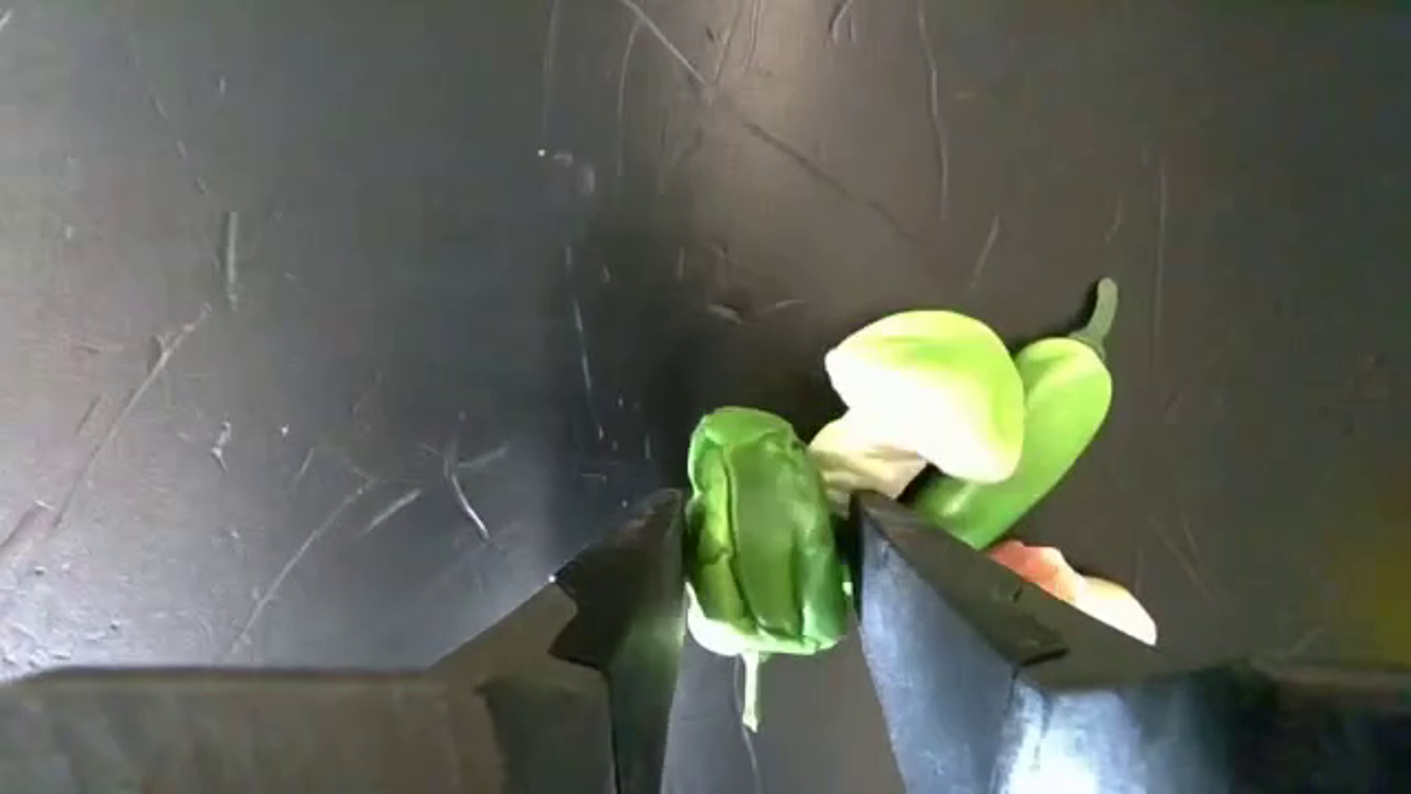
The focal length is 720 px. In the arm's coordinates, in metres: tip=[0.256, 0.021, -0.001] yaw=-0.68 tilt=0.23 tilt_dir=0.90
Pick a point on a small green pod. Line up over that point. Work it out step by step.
Small green pod: pixel (766, 537)
Spot straight below the gripper: (776, 528)
Error right in the image ≈ -0.003 m
Error up in the image ≈ 0.004 m
Image right, in the arm's axes = (cos(yaw), sin(yaw)) = (cos(-0.68), sin(-0.68)) = (0.778, -0.629)
Image up, in the arm's axes = (-sin(yaw), cos(yaw)) = (0.629, 0.778)
Move = error right × image right + error up × image up = -0.003 × (0.778, -0.629) + 0.004 × (0.629, 0.778) = (0.000, 0.005) m
Goal = tip + move = (0.256, 0.021) + (0.000, 0.005) = (0.256, 0.026) m
Distance to move = √(0.000² + 0.005²) = 0.005 m
Lined up before moving (within 0.02 m)? 0.005 < 0.02, so yes
